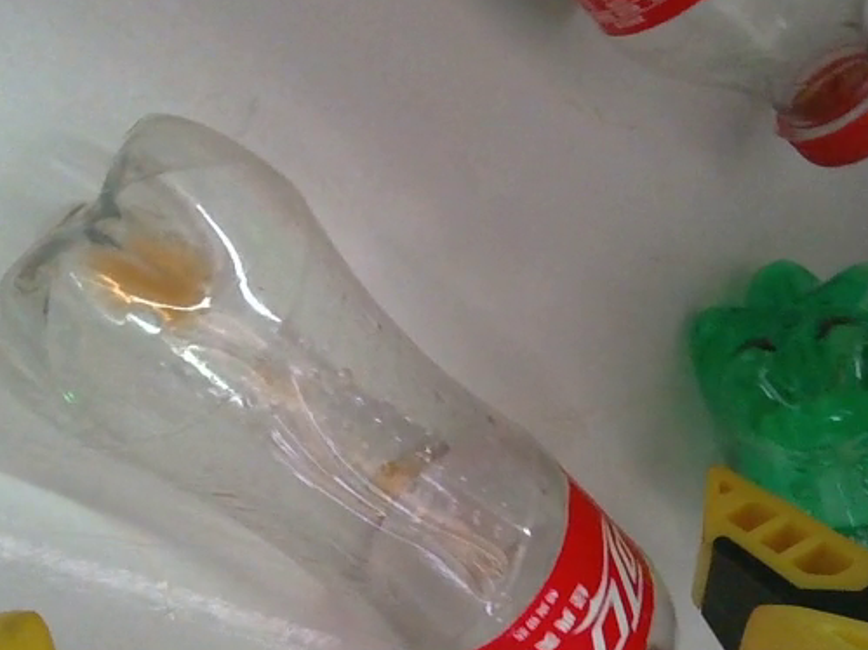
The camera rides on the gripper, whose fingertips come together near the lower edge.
fingers to the green bottle forward along the approach axis (cm)	10.8
lateral gap from the fingertips to the green bottle (cm; use signs: + is left)	-11.9
